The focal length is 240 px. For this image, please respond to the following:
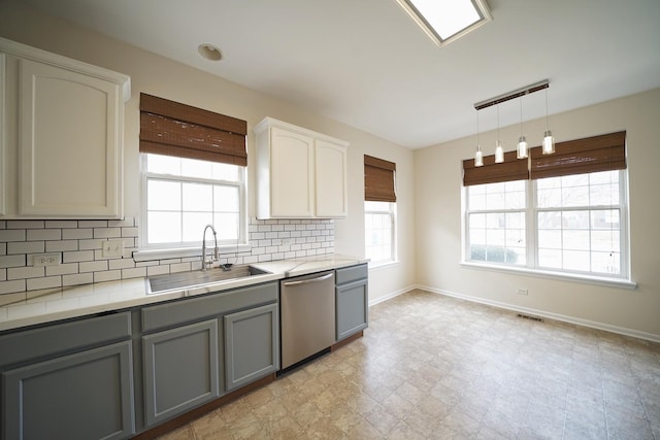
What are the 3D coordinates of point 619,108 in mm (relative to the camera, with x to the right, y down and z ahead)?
(3336, -1285, 2773)

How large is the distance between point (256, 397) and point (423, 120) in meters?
3.63

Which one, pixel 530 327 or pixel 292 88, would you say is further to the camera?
pixel 530 327

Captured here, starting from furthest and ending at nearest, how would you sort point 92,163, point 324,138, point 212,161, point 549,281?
point 549,281 > point 324,138 > point 212,161 > point 92,163

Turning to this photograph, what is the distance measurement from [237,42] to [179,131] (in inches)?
34.3

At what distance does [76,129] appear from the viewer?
4.74 feet

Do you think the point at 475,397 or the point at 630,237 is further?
the point at 630,237

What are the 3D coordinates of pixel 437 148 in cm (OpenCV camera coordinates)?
(194, -128, 433)

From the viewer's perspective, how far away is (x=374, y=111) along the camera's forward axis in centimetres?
309

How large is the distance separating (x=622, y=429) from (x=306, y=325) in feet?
7.21

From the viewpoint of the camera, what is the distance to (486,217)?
390 cm

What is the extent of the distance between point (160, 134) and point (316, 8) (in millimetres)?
1538

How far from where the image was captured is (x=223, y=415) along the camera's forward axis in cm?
167

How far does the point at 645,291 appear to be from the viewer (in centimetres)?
266

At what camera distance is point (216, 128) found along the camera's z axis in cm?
227

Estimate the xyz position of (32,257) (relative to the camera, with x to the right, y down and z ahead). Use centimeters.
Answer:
(-188, 23, 152)

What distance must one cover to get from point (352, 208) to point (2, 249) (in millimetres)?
3144

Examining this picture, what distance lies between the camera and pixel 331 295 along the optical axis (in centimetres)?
237

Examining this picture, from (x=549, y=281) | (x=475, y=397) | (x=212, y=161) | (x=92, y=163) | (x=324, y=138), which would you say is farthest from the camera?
(x=549, y=281)

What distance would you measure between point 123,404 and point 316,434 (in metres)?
1.13

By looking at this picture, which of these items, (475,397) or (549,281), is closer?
(475,397)

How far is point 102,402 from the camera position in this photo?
4.26ft

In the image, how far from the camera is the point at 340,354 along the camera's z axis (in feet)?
7.95
